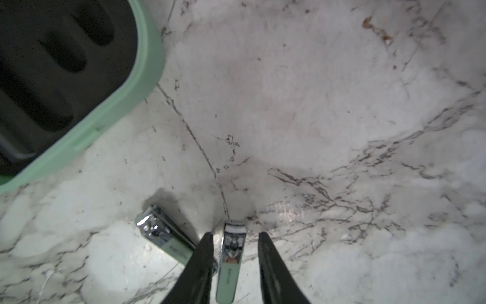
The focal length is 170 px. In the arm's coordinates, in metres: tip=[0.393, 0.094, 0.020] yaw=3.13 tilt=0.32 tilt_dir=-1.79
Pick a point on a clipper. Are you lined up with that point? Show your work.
Clipper: pixel (230, 262)
Spot straight below the gripper: (238, 245)
Offset right in the picture: about -0.005 m
Offset up in the picture: about -0.010 m
Picture right, in the arm's axes = (cos(yaw), sin(yaw)) = (cos(3.13), sin(3.13)) = (-1.000, 0.012)
Picture up, in the arm's axes = (-sin(yaw), cos(yaw)) = (-0.012, -1.000)
Move = offset right * picture right + offset up * picture up = -0.005 * (-1.000, 0.012) + (-0.010) * (-0.012, -1.000) = (0.005, 0.010) m
Target = tip + move = (0.393, 0.094) + (0.005, 0.010) = (0.398, 0.104) m
Length of the move = sqrt(0.005^2 + 0.010^2) = 0.011 m
Lined up (within 0.02 m)? 0.011 < 0.02, so yes
